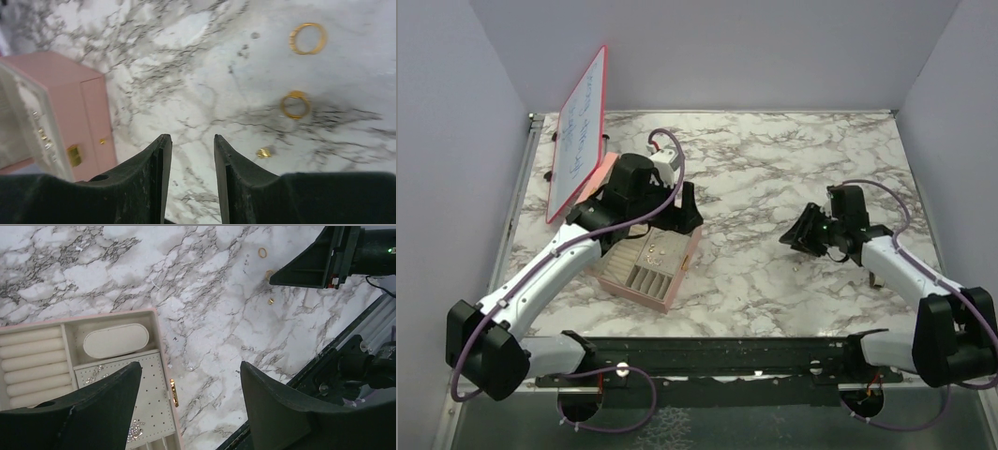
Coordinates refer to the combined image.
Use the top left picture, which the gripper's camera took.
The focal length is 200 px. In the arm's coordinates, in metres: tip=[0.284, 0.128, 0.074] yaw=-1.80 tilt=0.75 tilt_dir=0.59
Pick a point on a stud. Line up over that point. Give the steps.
Stud: pixel (264, 152)
Going straight down, the gripper lands at: (230, 111)
Offset right in the image ≈ 0.037 m
Offset up in the image ≈ -0.035 m
Image right, in the arm's axes = (cos(yaw), sin(yaw)) = (cos(-1.80), sin(-1.80)) = (-0.227, -0.974)
Image up, in the arm's axes = (-sin(yaw), cos(yaw)) = (0.974, -0.227)
Move = offset right · image right + offset up · image up = 0.037 · (-0.227, -0.974) + (-0.035) · (0.974, -0.227) = (-0.042, -0.028) m
New position = tip + move = (0.284, 0.128) + (-0.042, -0.028) = (0.242, 0.100) m
Distance to move = √((-0.042)² + (-0.028)²) = 0.050 m
Already lined up (within 0.02 m)? 0.050 ≥ 0.02, so no
